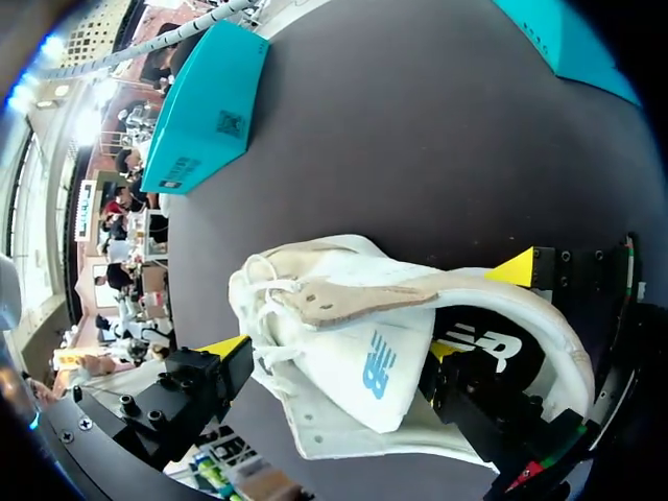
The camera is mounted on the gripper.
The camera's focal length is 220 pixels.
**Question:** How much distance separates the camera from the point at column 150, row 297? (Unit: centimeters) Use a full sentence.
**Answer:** The z-distance from the camera to the point at column 150, row 297 is 177.8 centimeters.

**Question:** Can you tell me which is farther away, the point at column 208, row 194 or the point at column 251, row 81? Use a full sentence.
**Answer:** Out of the point at column 208, row 194 and the point at column 251, row 81, the one further from the camera is the point at column 208, row 194.

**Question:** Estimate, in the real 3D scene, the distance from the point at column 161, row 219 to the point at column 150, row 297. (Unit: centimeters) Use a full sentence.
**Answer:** The segment joining the point at column 161, row 219 and the point at column 150, row 297 has a length of 89.4 centimeters.

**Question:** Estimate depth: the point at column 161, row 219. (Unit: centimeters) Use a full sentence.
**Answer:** By my estimate, the point at column 161, row 219 is 195.6 centimeters from the camera.

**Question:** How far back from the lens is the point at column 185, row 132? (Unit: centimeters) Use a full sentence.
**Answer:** The point at column 185, row 132 sits 21.4 centimeters from the camera.

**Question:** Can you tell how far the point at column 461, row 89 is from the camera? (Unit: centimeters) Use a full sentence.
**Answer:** The z-distance from the camera to the point at column 461, row 89 is 12.2 centimeters.

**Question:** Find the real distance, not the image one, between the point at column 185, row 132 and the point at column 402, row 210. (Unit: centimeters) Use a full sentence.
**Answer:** The point at column 185, row 132 and the point at column 402, row 210 are 29.0 centimeters apart.

